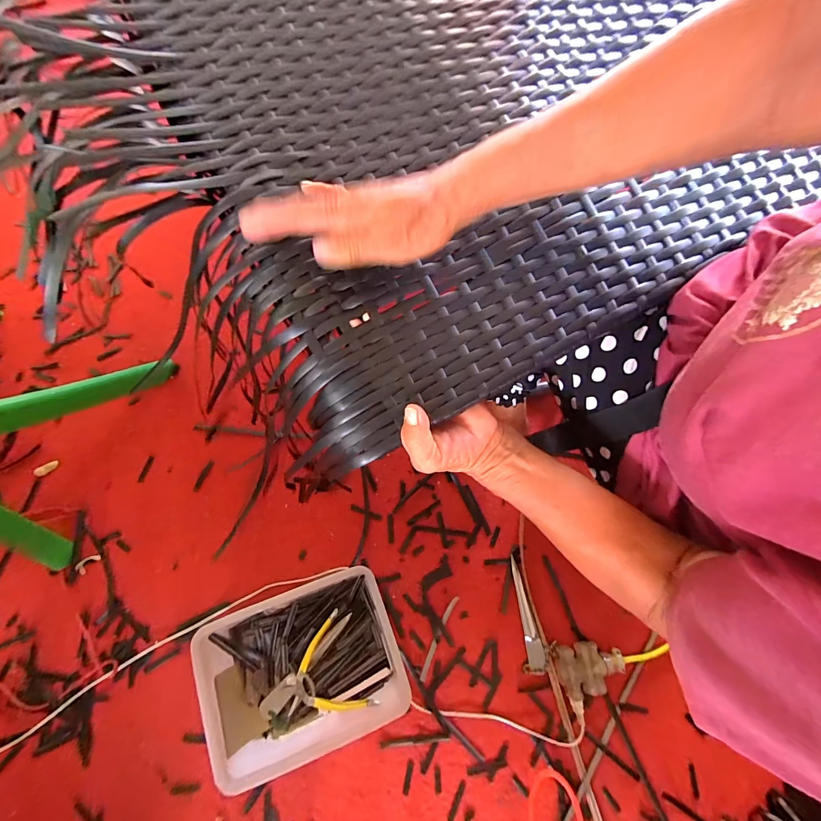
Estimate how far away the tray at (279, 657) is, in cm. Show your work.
Edges: (201, 717), (395, 638)
Real size ≈ 31.6 cm
Size in pixels = √((395 − 201)² + (717 − 638)²) = 209 px
Focal length ≈ 370 px
Distance = focal length × real size ÷ size in pixels = 370 × 31.6 ÷ 209 = 55.9 cm
